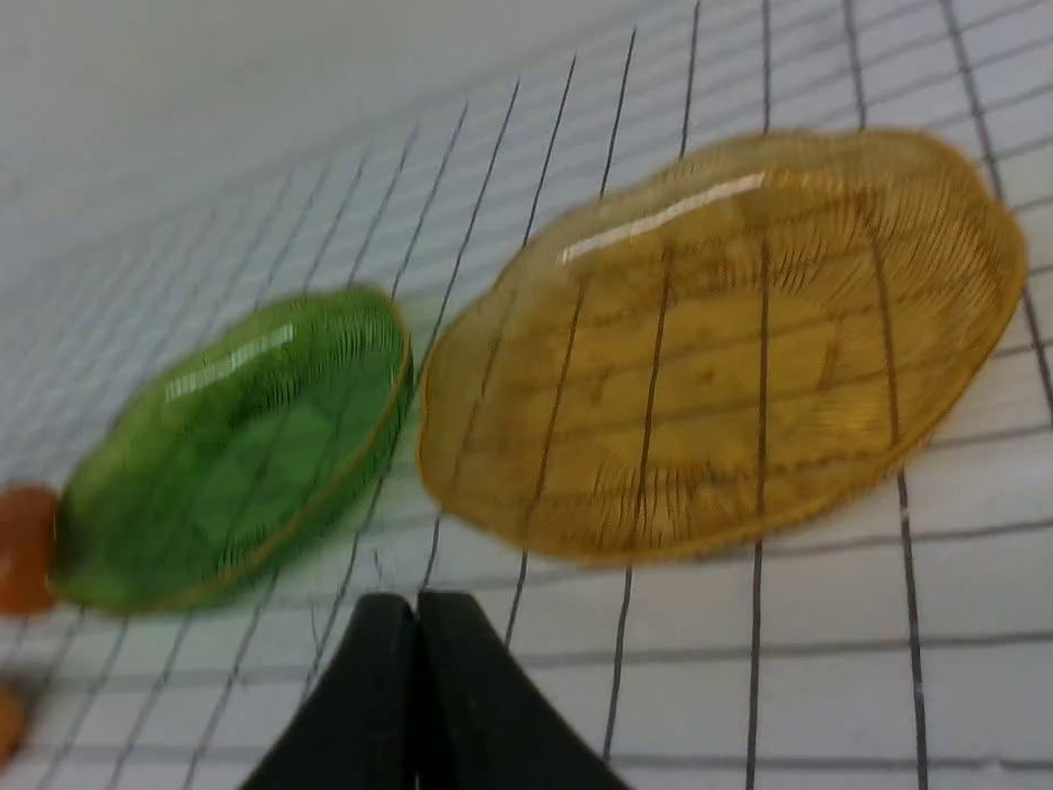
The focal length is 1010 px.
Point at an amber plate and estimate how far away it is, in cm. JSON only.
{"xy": [720, 341], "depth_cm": 44.5}
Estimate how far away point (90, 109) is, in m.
0.94
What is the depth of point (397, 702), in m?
0.09
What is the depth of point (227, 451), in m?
0.60
